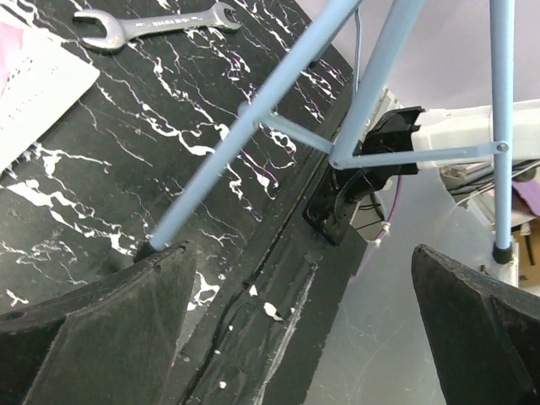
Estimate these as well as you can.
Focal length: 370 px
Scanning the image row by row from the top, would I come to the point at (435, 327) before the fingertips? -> no
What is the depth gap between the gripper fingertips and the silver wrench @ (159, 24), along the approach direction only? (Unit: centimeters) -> 35.6
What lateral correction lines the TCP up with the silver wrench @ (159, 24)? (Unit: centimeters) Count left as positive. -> 17.3
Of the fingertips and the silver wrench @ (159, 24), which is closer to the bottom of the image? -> the fingertips
